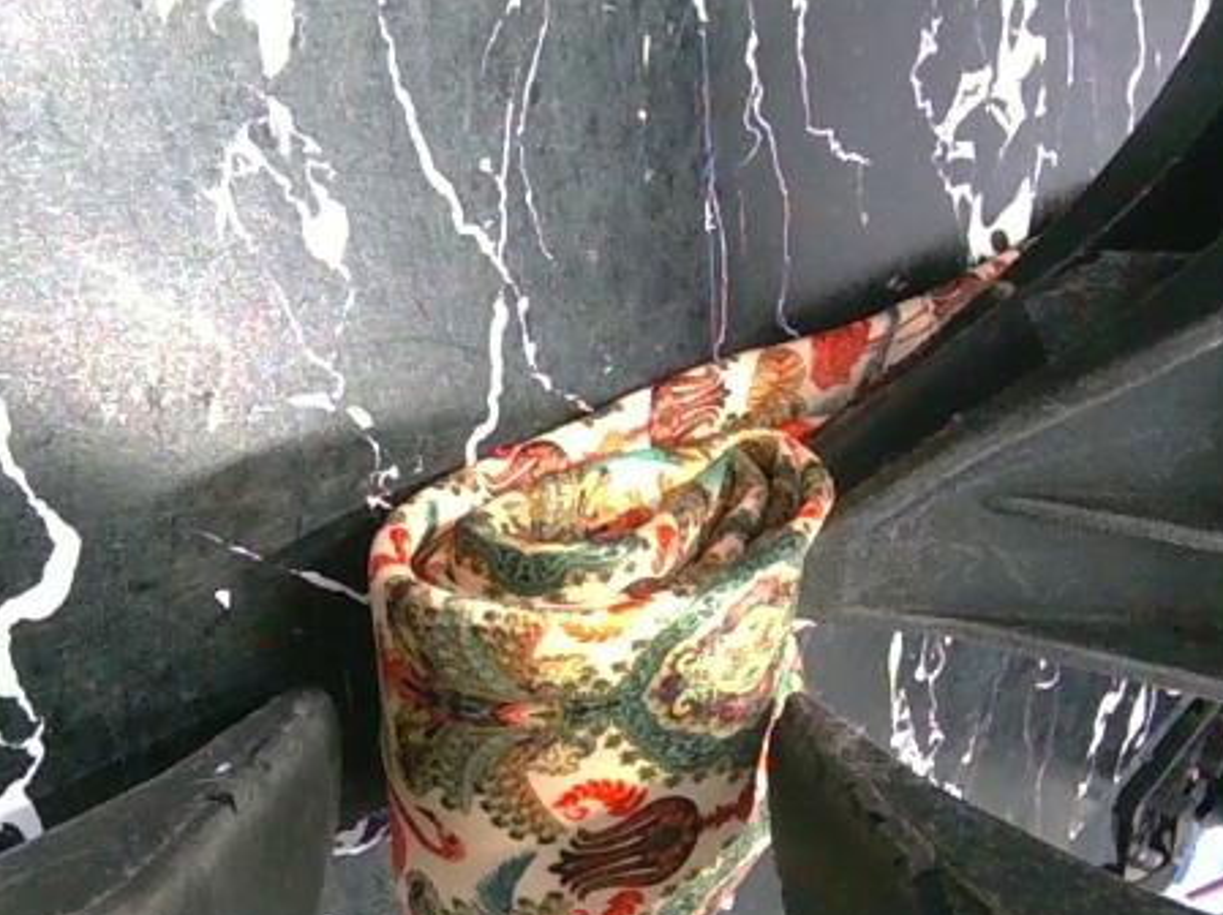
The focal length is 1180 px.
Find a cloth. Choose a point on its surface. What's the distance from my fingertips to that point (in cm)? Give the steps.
Where the fingertips would meet: at (545, 712), depth ≈ 14.9 cm
Cloth: at (589, 567), depth ≈ 14.3 cm
Ahead = object depth - fingertip depth = 14.3 - 14.9 = -0.6 cm
Right of the fingertips ≈ 0.5 cm
Down from the fingertips ≈ -1.8 cm
Straight-line distance = sqrt(ahead^2 + right^2 + down^2) = sqrt((-0.6)^2 + 0.5^2 + (-1.8)^2) = 2.0 cm
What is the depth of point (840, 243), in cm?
20.5
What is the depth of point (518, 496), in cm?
15.4
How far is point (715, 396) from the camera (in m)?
0.184
